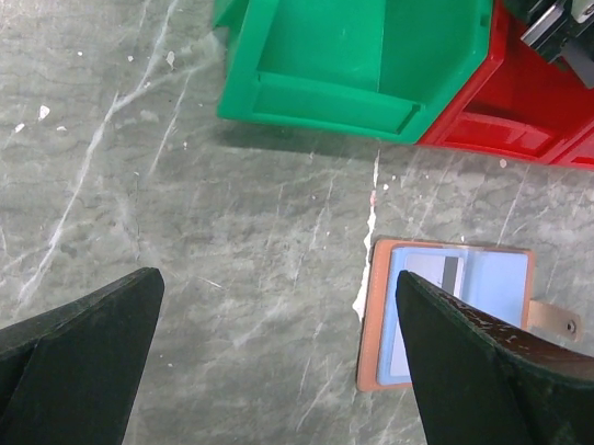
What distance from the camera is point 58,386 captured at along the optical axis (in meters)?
0.086

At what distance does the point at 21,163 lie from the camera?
201 millimetres

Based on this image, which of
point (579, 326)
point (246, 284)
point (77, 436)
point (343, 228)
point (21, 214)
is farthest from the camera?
point (579, 326)

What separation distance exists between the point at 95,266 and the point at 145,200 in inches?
1.67

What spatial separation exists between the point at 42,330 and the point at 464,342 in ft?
0.296

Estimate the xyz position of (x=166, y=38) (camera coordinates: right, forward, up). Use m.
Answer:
(-0.068, 0.222, 0.095)

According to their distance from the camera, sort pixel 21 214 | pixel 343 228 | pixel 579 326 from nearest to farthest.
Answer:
pixel 21 214 → pixel 343 228 → pixel 579 326

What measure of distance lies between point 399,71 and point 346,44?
0.128ft

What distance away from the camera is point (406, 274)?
0.141m

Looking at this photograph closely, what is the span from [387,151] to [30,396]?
0.249 meters

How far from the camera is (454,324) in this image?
102mm

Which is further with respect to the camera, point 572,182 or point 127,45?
point 572,182

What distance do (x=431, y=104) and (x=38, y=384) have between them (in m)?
0.214

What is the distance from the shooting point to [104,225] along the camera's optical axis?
0.717ft

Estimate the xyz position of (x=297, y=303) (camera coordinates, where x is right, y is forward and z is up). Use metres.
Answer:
(0.000, 0.269, -0.051)

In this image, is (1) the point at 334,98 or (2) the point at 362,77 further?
(2) the point at 362,77

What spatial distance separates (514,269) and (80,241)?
305mm

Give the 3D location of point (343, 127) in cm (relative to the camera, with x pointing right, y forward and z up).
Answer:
(2.5, 23.4, 5.1)

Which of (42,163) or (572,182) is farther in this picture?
(572,182)

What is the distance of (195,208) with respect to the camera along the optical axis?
237 millimetres

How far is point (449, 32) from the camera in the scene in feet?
0.709

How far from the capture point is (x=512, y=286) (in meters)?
0.336

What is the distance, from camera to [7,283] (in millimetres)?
203
